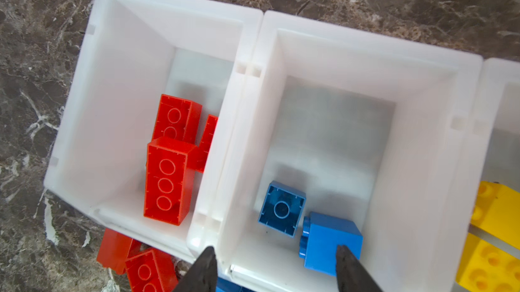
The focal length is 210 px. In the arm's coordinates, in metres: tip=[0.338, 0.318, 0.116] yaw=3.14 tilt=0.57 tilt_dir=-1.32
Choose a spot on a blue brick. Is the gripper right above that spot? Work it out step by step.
Blue brick: pixel (286, 200)
Spot straight below the gripper: (288, 210)
Error right in the image ≈ -0.003 m
Error up in the image ≈ 0.008 m
Image right, in the arm's axes = (cos(yaw), sin(yaw)) = (cos(3.14), sin(3.14)) = (-1.000, 0.002)
Image up, in the arm's axes = (-sin(yaw), cos(yaw)) = (-0.002, -1.000)
Move = error right × image right + error up × image up = -0.003 × (-1.000, 0.002) + 0.008 × (-0.002, -1.000) = (0.003, -0.008) m
New position = tip + move = (0.338, 0.318) + (0.003, -0.008) = (0.341, 0.310) m
Length of the move = √(0.003² + (-0.008)²) = 0.009 m
Lined up (within 0.02 m)? 0.009 < 0.02, so yes
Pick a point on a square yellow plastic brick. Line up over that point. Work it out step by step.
Square yellow plastic brick: pixel (517, 219)
Spot straight below the gripper: (288, 210)
Error right in the image ≈ 0.153 m
Error up in the image ≈ 0.001 m
Image right, in the arm's axes = (cos(yaw), sin(yaw)) = (cos(3.14), sin(3.14)) = (-1.000, 0.002)
Image up, in the arm's axes = (-sin(yaw), cos(yaw)) = (-0.002, -1.000)
Move = error right × image right + error up × image up = 0.153 × (-1.000, 0.002) + 0.001 × (-0.002, -1.000) = (-0.153, -0.001) m
New position = tip + move = (0.338, 0.318) + (-0.153, -0.001) = (0.185, 0.317) m
Length of the move = √((-0.153)² + (-0.001)²) = 0.153 m
Lined up already (within 0.02 m)? 0.153 ≥ 0.02, so no
